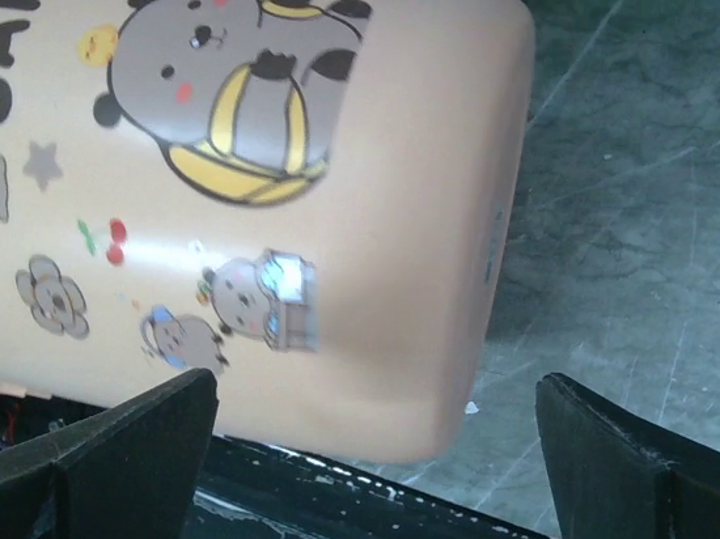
Going 0.1 m along the direction the fingers point: short of the container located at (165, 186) still?
A. Yes
B. No
B
How far to the left or right of where the gripper is pointing is the container?
A. left 0.064 m
B. right 0.064 m
A
